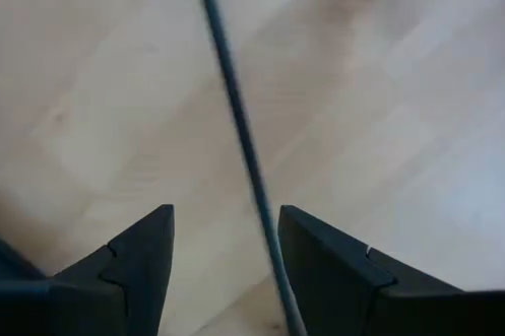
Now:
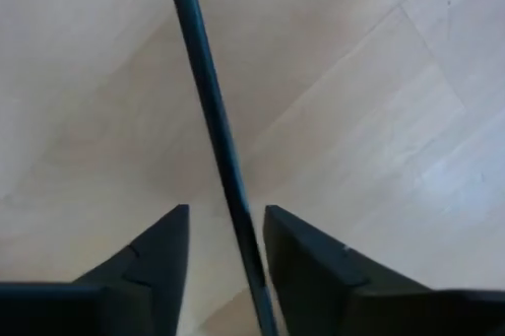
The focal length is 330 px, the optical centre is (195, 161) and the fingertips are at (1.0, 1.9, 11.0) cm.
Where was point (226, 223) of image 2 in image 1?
[255, 219]
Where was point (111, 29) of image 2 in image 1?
[178, 87]
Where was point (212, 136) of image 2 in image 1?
[246, 154]
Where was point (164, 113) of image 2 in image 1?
[212, 139]
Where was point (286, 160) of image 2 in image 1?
[300, 172]
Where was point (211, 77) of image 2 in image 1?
[244, 115]
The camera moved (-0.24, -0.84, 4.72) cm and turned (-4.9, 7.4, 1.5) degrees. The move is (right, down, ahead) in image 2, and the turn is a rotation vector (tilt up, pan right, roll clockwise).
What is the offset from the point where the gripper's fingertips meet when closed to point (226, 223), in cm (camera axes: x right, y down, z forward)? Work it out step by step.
In image 1: (255, 219)
Lens distortion: small
With the camera's turn undone = (255, 219) rotated by (4.9, -7.4, -1.5) degrees = (212, 189)
Shift in y = 189 - 223 = -34 px
Pixels from centre = 189 - 161 = 28 px
Depth = (focal length · move down - pixels from centre · move ahead) / shift = (330 · (-0.84) - 28 · 4.72) / (-34) = (-277.2 - 132.16) / (-34) = -409.36 / (-34) = 12.0 cm
Right of the camera = (x - centre x) · depth / focal length = (226 - 195) · 12.0 / 330 = 1.1 cm
Down from the camera = (y - centre y) · depth / focal length = (223 - 161) · 12.0 / 330 = 2.3 cm
Offset = (right, down, depth) - fingertips = (1.1, 2.3, 12.0) - (1.0, 1.9, 11.0) = (0.1, 0.4, 1.0) cm
Between the fingers? maybe
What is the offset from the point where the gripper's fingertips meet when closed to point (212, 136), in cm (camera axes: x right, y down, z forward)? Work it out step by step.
In image 1: (246, 154)
Lens distortion: small
With the camera's turn undone = (246, 154) rotated by (4.9, -7.4, -1.5) degrees = (203, 125)
Shift in y = 125 - 136 = -11 px
Pixels from centre = 125 - 161 = -36 px
Depth = (focal length · move down - pixels from centre · move ahead) / shift = (330 · (-0.84) - (-36) · 4.72) / (-11) = (-277.2 - (-169.92)) / (-11) = -107.28 / (-11) = 9.8 cm
Right of the camera = (x - centre x) · depth / focal length = (212 - 195) · 9.8 / 330 = 0.5 cm
Down from the camera = (y - centre y) · depth / focal length = (136 - 161) · 9.8 / 330 = -0.7 cm
Offset = (right, down, depth) - fingertips = (0.5, -0.7, 9.8) - (1.0, 1.9, 11.0) = (-0.5, -2.6, -1.2) cm
Between the fingers? no
